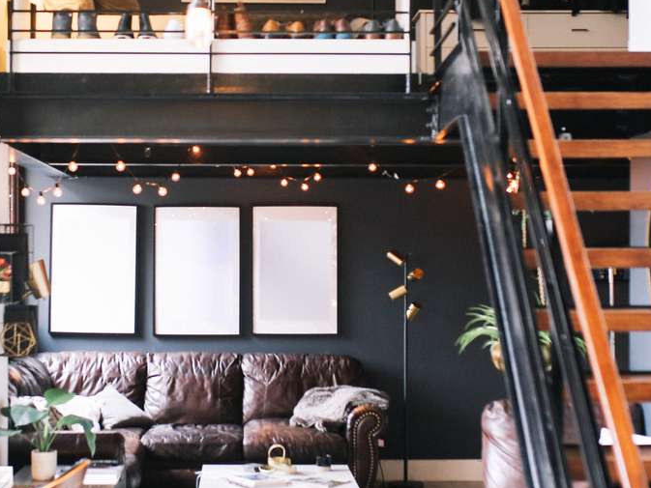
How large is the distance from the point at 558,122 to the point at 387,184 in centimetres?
350

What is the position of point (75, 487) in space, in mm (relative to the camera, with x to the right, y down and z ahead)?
(-1019, 993, 4580)

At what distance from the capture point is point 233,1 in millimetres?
7734

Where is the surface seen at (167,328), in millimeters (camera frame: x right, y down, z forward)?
(-1273, 676, 9023)

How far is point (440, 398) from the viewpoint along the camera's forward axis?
9162 millimetres

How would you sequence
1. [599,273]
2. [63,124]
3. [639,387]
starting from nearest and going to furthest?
1. [639,387]
2. [63,124]
3. [599,273]

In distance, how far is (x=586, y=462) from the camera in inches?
111

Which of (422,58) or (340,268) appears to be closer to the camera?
(422,58)

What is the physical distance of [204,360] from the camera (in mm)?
8869

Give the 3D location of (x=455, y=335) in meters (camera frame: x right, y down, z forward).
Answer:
(1.04, 0.74, 9.18)

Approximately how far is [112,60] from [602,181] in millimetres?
4752

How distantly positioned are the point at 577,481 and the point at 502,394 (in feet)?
17.2

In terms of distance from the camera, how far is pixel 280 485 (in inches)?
280

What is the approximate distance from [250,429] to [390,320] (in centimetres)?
157

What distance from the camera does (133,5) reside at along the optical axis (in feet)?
26.3

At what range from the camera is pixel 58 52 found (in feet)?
19.3

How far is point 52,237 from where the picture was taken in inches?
353

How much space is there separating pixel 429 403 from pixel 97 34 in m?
4.49

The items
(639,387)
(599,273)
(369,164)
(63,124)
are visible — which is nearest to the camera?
(639,387)

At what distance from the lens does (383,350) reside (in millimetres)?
9158

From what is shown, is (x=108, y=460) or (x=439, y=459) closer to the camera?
(x=108, y=460)

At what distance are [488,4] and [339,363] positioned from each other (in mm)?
5020

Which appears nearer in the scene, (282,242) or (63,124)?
(63,124)
